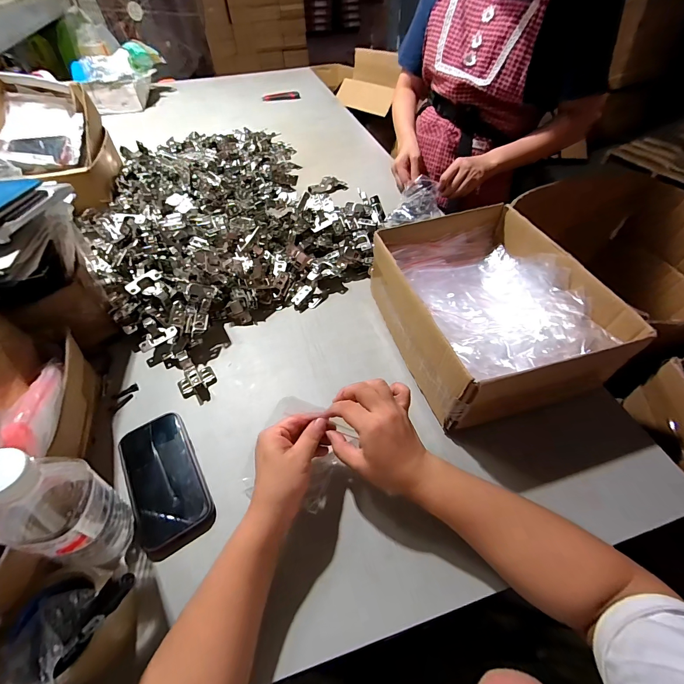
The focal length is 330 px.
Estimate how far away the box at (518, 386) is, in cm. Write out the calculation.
Edge pixels: (423, 395), (650, 326)
Actual size parallel to the image plane ~ 37.4 cm
Size in pixels = sqrt((650 - 423)**2 + (395 - 326)**2) = 237 px
Distance = focal length * actual size / size in pixels = 330 * 37.4 / 237 = 52.1 cm
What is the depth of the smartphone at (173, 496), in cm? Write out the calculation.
Edge pixels: (139, 427), (183, 547)
Actual size parallel to the image plane ~ 16.3 cm
Size in pixels = sqrt((183 - 139)**2 + (547 - 427)**2) = 128 px
Distance = focal length * actual size / size in pixels = 330 * 16.3 / 128 = 42.0 cm
